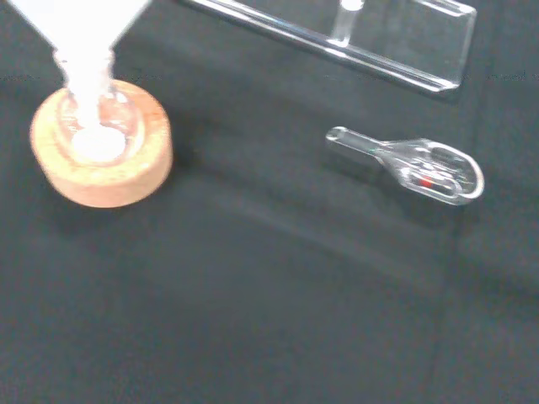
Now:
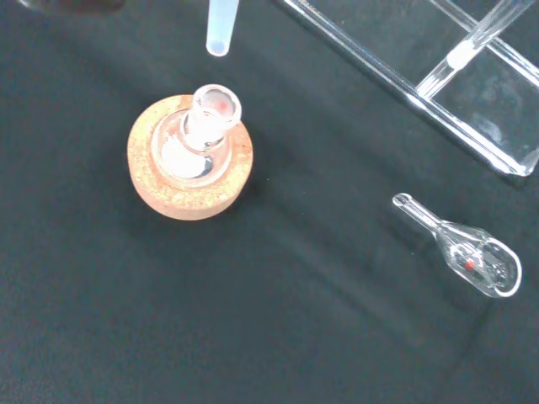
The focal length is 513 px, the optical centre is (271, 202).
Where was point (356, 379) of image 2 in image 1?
[341, 321]
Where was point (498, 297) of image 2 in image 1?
[465, 202]
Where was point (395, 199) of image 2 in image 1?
[328, 135]
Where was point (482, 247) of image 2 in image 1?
[432, 157]
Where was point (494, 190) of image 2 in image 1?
[429, 109]
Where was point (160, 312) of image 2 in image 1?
[108, 304]
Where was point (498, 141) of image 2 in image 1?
[418, 64]
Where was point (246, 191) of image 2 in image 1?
[175, 166]
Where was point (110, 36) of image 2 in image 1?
[3, 57]
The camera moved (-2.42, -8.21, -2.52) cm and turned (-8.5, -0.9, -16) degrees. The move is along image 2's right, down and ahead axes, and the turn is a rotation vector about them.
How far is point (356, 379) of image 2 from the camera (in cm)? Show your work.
Same point in image 1: (341, 321)
Lens distortion: small
With the camera's turn undone = (341, 321) rotated by (8.5, 0.9, 16) degrees = (323, 259)
Parallax in y = 259 - 379 = -120 px
Pixels from centre = 259 - 202 = 57 px
Depth = (focal length · move down - pixels from centre · move ahead) / parallax = (513 · (-8.21) - 57 · (-2.52)) / (-120) = (-4211.73 - (-143.64)) / (-120) = -4068.09 / (-120) = 33.9 cm
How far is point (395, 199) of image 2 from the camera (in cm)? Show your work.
Same point in image 1: (328, 135)
Lens distortion: small
With the camera's turn undone = (328, 135) rotated by (8.5, 0.9, 16) degrees = (365, 77)
Parallax in y = 77 - 199 = -122 px
Pixels from centre = 77 - 202 = -125 px
Depth = (focal length · move down - pixels from centre · move ahead) / parallax = (513 · (-8.21) - (-125) · (-2.52)) / (-122) = (-4211.73 - 315) / (-122) = -4526.73 / (-122) = 37.1 cm
